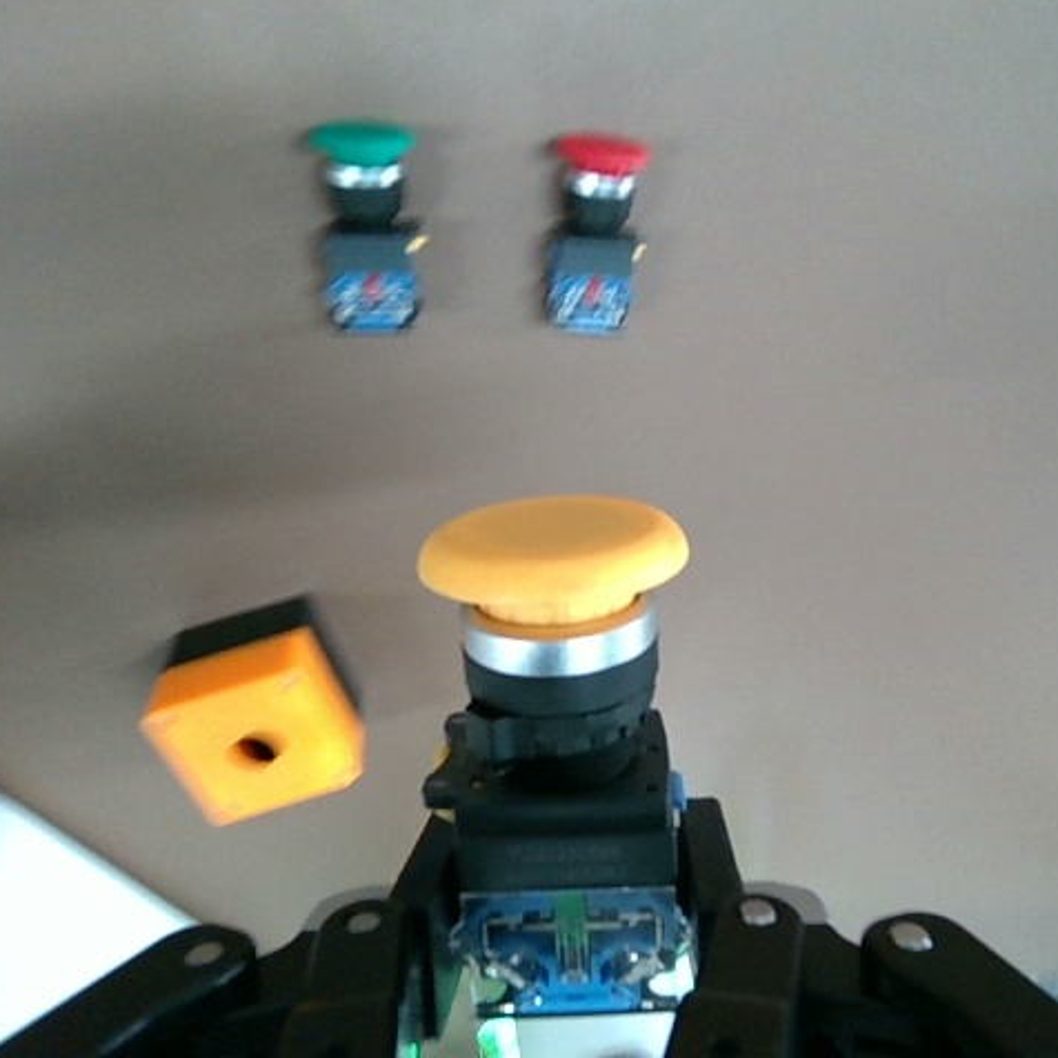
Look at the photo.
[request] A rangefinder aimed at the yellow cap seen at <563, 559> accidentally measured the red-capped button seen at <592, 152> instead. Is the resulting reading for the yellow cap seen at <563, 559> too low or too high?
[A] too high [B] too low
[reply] [A]
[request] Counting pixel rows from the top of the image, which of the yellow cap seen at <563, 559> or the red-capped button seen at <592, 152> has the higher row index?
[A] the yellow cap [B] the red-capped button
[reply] [A]
